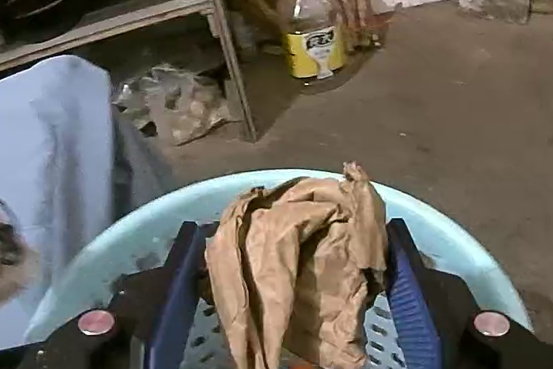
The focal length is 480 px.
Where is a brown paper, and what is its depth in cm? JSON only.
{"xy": [289, 253], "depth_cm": 11.0}
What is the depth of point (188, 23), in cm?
123.5
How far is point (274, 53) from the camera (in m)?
1.42
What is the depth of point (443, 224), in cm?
23.8
